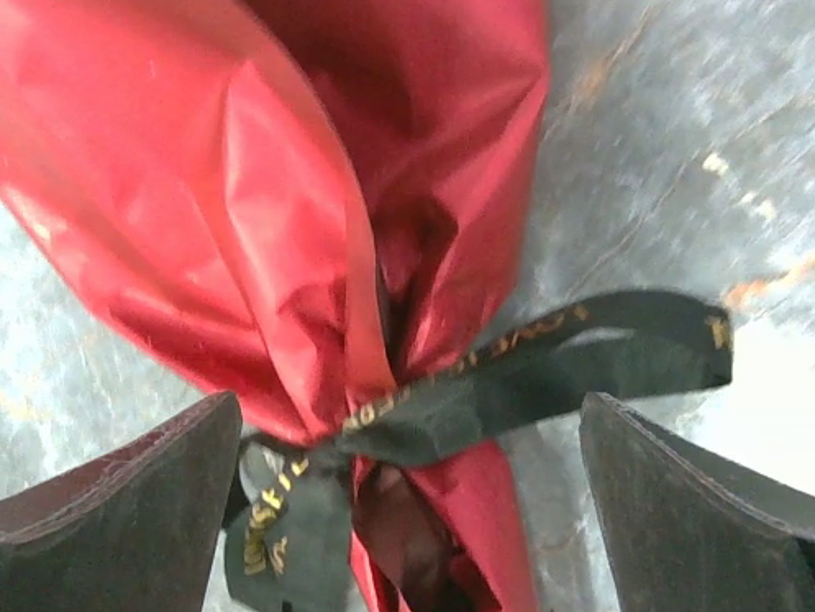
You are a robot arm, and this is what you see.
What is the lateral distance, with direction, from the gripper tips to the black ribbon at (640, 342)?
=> 77 millimetres right.
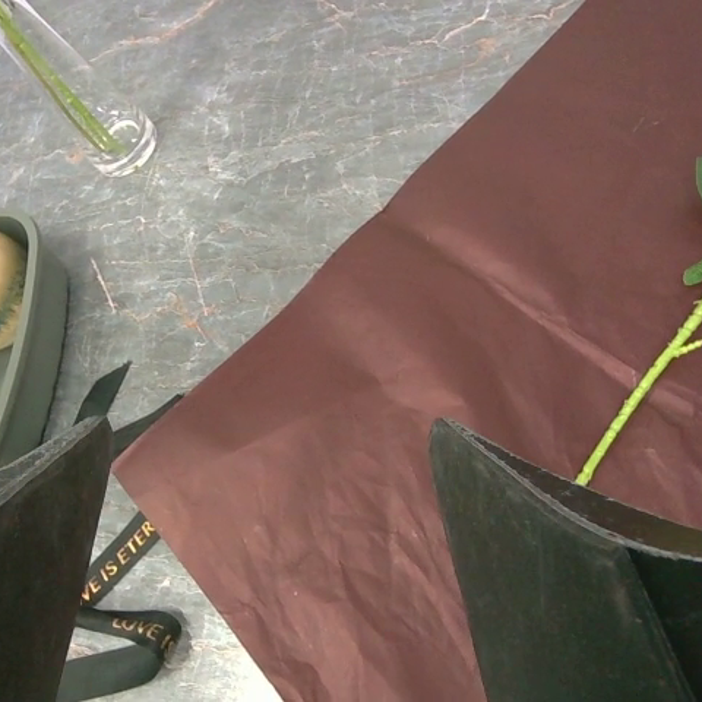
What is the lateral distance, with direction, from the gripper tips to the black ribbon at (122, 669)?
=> 93 millimetres left.
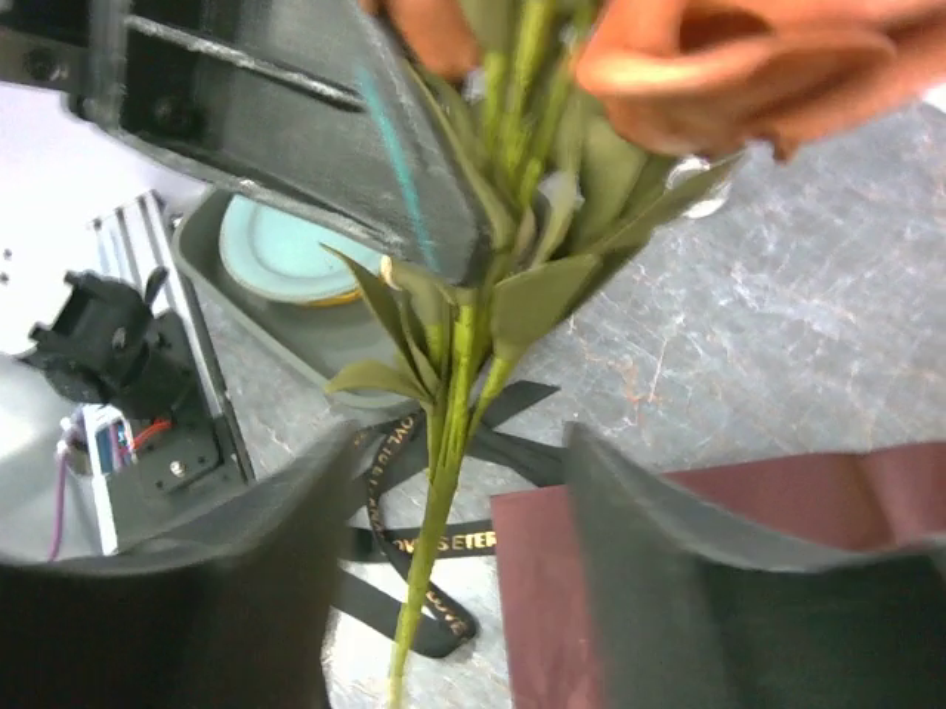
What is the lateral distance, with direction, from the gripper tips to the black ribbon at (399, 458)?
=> 54 millimetres left.
